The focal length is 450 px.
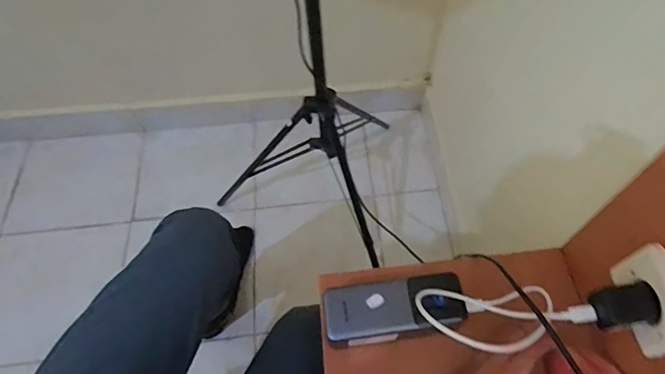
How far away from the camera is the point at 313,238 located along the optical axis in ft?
3.64

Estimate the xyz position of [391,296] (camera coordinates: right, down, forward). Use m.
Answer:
(0.062, 0.112, 0.466)

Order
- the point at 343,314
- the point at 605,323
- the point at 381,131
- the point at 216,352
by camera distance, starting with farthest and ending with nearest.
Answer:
the point at 381,131
the point at 216,352
the point at 343,314
the point at 605,323

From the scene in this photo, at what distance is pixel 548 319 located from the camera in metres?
0.39

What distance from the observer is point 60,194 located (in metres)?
1.19

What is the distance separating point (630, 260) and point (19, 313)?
119.9 cm

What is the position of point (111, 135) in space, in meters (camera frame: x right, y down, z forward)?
(-0.602, -0.143, 1.282)

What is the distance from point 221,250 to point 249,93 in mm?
693

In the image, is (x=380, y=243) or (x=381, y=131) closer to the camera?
(x=380, y=243)

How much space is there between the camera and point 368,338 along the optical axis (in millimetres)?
467

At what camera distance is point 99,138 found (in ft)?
4.22

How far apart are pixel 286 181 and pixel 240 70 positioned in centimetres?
31.2

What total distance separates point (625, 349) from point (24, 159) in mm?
1465

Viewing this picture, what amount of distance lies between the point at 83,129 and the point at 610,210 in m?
1.27

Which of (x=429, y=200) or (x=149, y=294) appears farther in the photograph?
(x=429, y=200)

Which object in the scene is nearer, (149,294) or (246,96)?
(149,294)

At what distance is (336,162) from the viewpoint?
871 mm

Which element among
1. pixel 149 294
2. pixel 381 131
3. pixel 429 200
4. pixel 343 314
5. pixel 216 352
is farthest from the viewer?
pixel 381 131

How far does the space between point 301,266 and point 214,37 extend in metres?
0.56

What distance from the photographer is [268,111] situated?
131.2cm

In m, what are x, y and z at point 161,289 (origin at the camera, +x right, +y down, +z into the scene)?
(-0.192, 0.115, 0.534)

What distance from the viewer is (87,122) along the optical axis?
4.053 ft

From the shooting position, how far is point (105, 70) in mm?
1061
